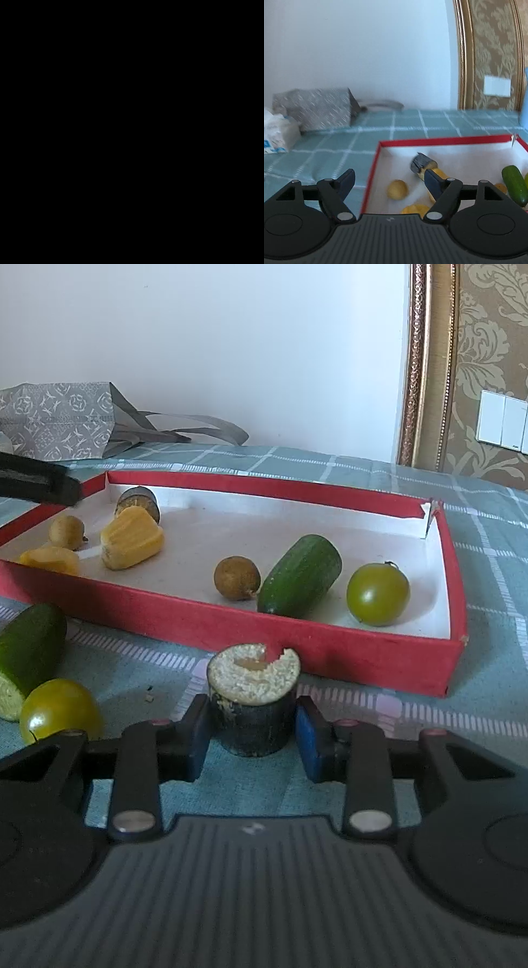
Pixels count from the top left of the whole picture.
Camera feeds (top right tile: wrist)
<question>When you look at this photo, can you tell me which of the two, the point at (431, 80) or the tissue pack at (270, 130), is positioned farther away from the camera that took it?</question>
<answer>The point at (431, 80) is deeper.</answer>
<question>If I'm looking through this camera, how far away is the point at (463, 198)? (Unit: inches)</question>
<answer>Maybe 3 in.</answer>
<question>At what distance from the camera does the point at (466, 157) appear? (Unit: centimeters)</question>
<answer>Looks like 28 cm.</answer>
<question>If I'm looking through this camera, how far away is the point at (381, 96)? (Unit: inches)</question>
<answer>It's roughly 28 in from the lens.</answer>
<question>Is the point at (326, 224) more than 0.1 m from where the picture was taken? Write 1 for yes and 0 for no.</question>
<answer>0</answer>
